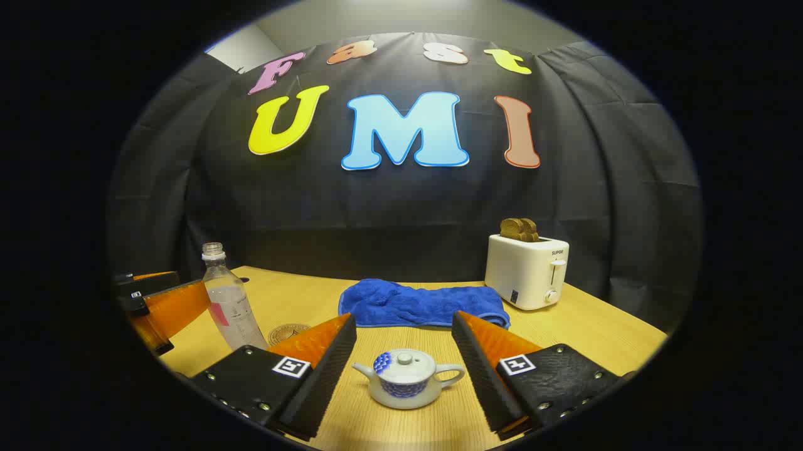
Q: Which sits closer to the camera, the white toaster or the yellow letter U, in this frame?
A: The white toaster.
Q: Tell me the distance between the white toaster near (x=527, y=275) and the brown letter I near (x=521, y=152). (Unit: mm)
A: 403 mm.
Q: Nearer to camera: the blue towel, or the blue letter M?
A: The blue towel.
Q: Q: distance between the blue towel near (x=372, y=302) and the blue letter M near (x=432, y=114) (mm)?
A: 515 mm.
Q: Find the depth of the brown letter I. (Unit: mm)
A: 455 mm.
